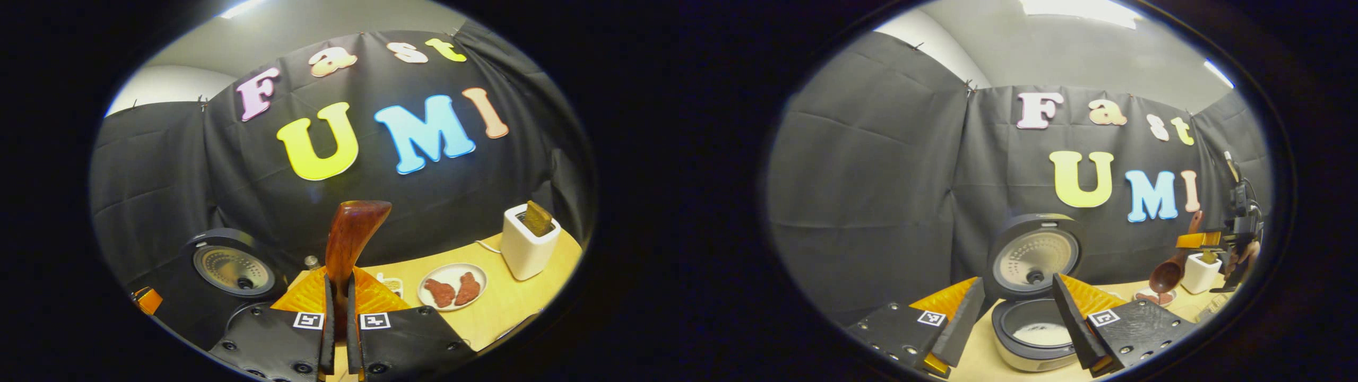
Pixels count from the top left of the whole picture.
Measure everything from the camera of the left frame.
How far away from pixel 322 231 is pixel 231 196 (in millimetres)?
543

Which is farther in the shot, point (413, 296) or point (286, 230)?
point (286, 230)

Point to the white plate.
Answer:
(477, 272)

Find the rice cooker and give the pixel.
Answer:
[224, 280]

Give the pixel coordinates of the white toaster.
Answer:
(524, 246)

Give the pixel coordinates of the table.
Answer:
[503, 312]

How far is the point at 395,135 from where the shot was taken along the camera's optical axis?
638 millimetres

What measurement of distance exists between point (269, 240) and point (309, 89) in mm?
895

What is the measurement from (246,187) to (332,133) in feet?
1.714

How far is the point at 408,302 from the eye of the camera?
36.3 cm

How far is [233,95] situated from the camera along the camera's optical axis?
0.766 m

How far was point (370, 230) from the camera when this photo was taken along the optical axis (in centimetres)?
9.3

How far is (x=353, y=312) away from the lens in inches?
2.76

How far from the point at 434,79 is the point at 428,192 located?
0.654m

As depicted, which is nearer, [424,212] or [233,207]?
[424,212]

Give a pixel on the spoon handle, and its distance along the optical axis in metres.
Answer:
(353, 239), 0.092 metres

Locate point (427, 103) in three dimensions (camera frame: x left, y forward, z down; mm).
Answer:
(-388, 583, -460)

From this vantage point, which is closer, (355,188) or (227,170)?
(355,188)

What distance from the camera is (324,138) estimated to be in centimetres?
69.6

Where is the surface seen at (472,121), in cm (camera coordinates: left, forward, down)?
(-62.7, 54.7, -39.8)

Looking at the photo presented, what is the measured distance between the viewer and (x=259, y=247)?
0.980 ft

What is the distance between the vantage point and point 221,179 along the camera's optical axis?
0.801m
